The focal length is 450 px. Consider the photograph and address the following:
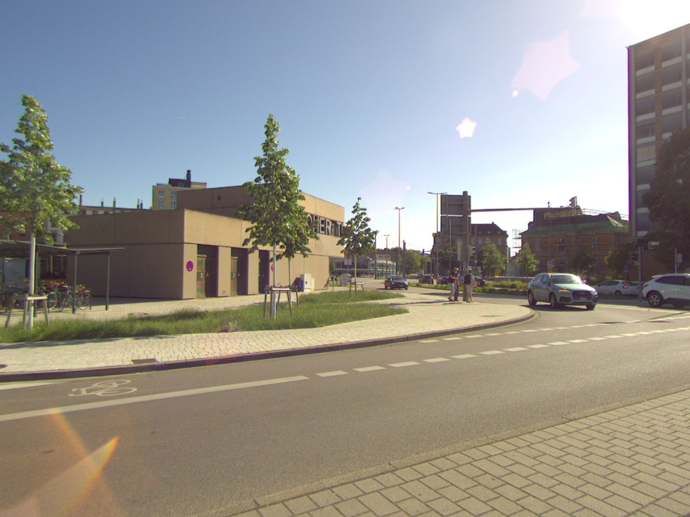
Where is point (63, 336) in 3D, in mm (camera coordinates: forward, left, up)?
(10181, 6584, -1738)

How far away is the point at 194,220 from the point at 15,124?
12878 mm

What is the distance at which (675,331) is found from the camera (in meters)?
11.0

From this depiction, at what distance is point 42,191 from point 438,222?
2052 centimetres

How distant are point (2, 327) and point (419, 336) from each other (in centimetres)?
975

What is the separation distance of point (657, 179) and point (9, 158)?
176 feet

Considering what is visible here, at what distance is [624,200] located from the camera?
76023 millimetres

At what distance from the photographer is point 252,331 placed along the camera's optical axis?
34.0 ft

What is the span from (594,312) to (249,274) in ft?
63.2

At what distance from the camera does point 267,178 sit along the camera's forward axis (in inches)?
529

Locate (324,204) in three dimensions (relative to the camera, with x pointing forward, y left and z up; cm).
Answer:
(3946, 180, 462)

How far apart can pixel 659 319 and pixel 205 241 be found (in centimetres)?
2069

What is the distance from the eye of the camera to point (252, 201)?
1353 centimetres

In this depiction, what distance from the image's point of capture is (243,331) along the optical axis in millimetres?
10784

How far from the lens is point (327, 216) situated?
131 ft

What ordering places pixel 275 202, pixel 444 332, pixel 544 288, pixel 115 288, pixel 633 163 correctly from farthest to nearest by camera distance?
1. pixel 633 163
2. pixel 115 288
3. pixel 544 288
4. pixel 275 202
5. pixel 444 332

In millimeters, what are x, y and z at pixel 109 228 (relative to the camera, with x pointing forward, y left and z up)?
(24812, 13318, 1632)

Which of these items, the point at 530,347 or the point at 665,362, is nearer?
the point at 665,362

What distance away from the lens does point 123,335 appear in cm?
1010

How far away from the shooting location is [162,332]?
10.5 meters

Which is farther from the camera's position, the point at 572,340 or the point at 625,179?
the point at 625,179

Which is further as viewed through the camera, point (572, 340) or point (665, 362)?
point (572, 340)

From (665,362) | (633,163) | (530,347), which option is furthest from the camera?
(633,163)
